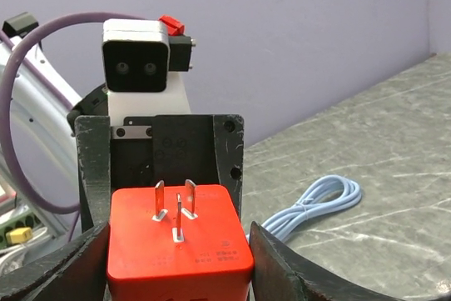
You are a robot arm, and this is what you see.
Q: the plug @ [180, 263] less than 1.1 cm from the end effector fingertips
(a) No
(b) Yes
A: a
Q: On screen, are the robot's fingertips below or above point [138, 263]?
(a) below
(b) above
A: b
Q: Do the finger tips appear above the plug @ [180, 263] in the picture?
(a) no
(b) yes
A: b
